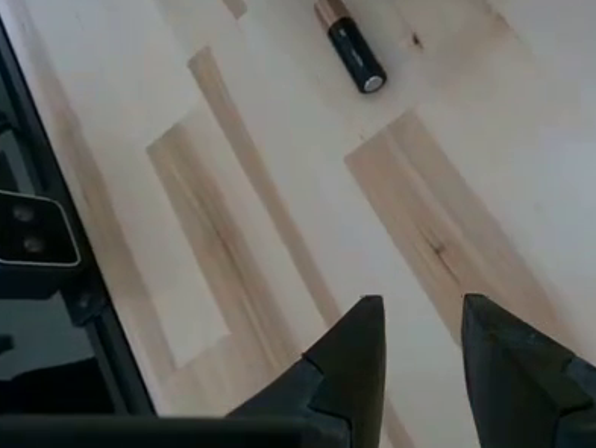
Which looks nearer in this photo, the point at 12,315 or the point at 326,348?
the point at 326,348

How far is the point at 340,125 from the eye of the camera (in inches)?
8.77

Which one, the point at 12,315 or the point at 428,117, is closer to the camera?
the point at 428,117

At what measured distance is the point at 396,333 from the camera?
0.195 metres

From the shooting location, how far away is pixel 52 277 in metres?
0.255

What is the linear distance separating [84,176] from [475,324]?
0.851ft

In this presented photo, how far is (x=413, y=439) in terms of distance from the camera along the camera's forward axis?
0.184m

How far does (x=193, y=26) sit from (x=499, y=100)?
170 millimetres

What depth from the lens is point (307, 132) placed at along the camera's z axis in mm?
230

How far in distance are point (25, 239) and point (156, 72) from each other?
108 mm

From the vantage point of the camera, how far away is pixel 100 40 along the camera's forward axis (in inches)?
12.07

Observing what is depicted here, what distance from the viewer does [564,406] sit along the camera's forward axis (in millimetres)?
56

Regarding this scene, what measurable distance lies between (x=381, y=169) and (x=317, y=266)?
2.00 inches

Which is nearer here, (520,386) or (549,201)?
(520,386)

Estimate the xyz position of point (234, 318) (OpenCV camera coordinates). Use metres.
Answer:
(-0.028, 0.043, 0.232)

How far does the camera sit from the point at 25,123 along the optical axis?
1.054ft

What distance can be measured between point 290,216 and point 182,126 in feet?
0.271

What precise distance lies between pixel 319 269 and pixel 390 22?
0.382ft

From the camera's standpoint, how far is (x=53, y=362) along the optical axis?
276 millimetres

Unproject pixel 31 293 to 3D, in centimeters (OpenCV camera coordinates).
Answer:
(-12.8, 3.4, 25.8)

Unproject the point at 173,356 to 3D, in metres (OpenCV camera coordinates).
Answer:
(-0.058, 0.063, 0.244)

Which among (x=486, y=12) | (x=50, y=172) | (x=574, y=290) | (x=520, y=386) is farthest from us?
(x=50, y=172)

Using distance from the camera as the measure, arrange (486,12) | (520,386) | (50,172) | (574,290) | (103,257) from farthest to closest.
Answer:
(50,172)
(103,257)
(486,12)
(574,290)
(520,386)
